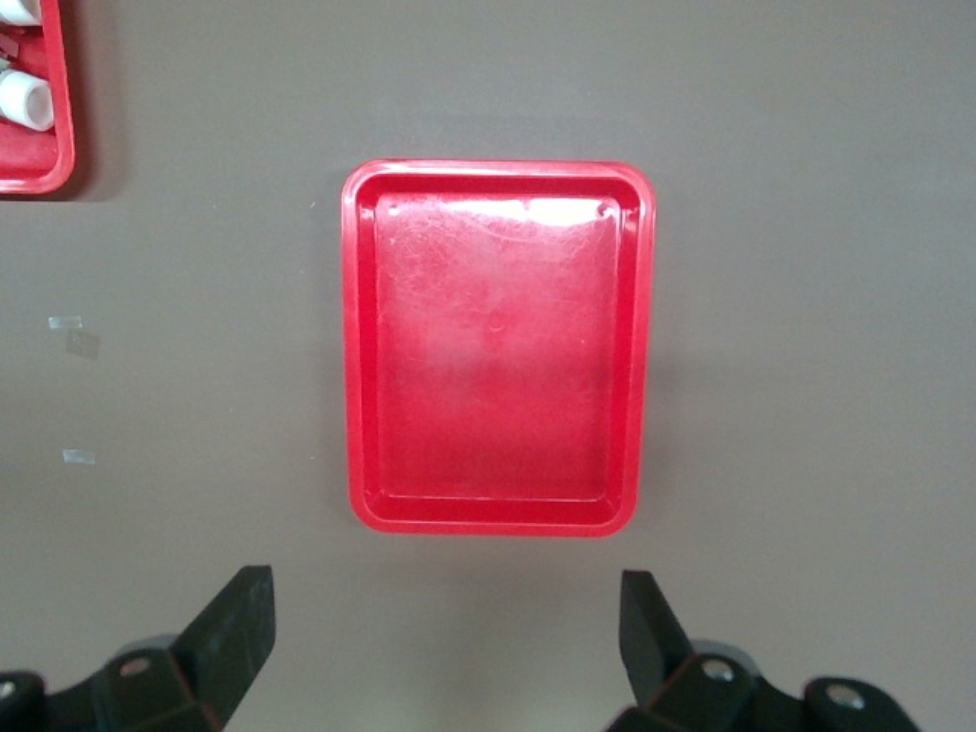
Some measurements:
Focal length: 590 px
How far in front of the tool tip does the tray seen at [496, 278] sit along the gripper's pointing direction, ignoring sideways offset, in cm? approx. 38 centimeters
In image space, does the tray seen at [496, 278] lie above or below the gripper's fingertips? above
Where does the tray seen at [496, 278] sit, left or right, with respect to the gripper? right
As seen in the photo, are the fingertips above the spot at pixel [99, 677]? yes
